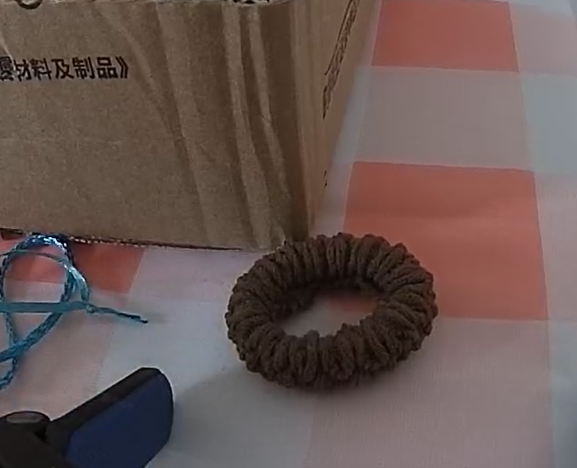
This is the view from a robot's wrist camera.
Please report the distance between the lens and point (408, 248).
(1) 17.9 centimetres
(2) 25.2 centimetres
(1)
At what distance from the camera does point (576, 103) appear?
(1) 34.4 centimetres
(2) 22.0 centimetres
(2)
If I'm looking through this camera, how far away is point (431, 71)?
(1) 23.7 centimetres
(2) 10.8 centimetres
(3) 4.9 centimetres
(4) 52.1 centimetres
(1)
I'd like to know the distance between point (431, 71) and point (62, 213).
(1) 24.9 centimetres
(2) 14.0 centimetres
(2)
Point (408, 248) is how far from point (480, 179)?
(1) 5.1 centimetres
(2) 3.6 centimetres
(2)
